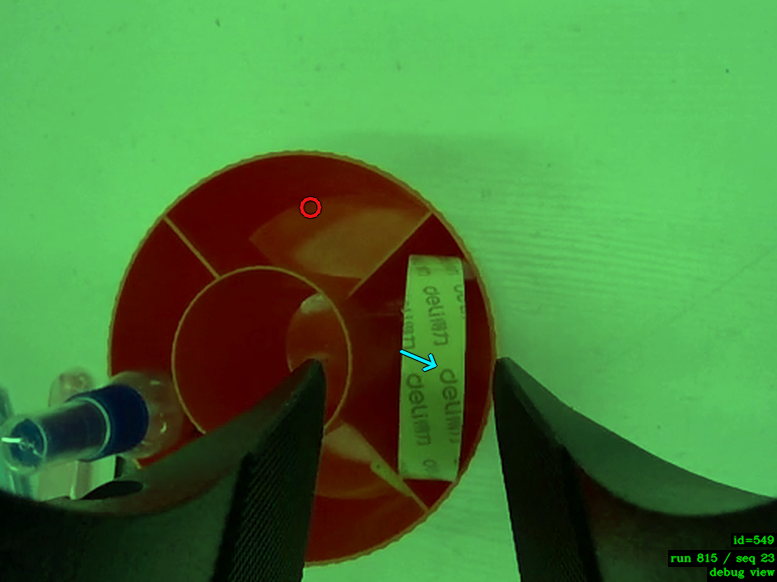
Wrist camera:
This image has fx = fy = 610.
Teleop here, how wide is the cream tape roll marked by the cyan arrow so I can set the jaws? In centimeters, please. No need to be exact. Approximately 2cm.
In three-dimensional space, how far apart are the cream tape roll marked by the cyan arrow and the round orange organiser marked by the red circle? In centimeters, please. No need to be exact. approx 14cm
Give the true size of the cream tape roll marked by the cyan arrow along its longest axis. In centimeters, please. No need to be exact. 7cm.
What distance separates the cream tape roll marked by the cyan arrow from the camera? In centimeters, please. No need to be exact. 17cm from the camera.
